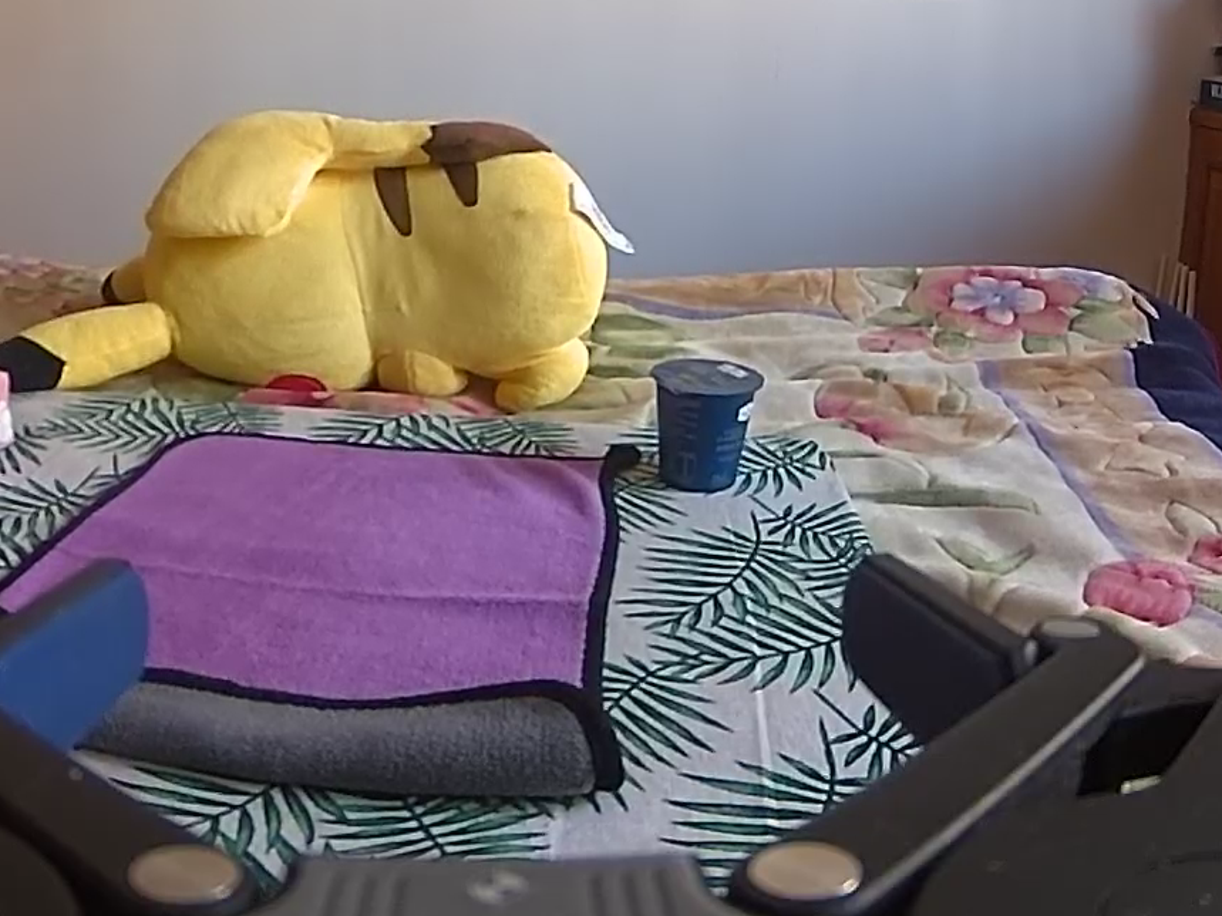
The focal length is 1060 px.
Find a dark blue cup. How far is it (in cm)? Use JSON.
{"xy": [704, 403], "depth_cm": 59.9}
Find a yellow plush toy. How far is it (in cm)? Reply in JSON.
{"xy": [333, 249], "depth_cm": 82.0}
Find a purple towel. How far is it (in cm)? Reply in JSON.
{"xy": [380, 582], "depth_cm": 49.5}
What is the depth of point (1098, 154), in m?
1.67
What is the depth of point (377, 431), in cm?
70.1
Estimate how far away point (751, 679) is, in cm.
42.3
